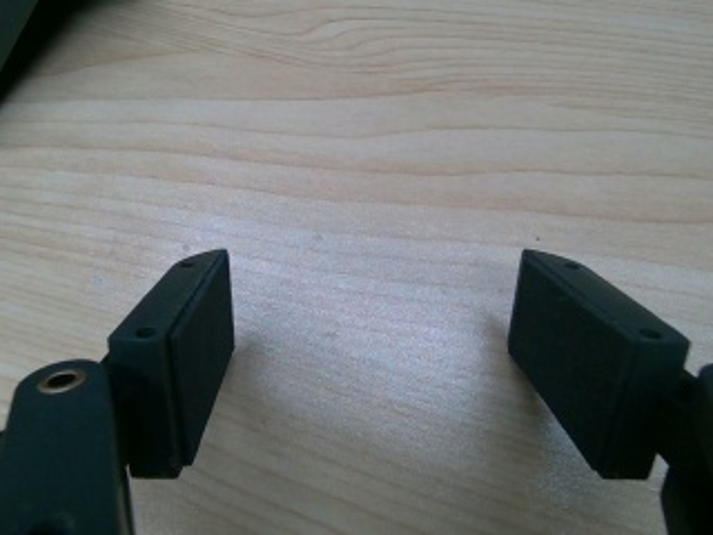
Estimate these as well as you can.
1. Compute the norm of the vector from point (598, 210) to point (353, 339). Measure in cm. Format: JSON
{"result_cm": 7.1}
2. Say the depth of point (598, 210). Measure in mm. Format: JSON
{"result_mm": 124}
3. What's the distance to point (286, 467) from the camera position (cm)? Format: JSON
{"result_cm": 9.3}
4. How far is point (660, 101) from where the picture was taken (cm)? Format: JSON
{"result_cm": 14.3}
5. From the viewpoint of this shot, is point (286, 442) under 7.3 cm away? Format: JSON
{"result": false}
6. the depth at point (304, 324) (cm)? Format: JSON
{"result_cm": 10.8}
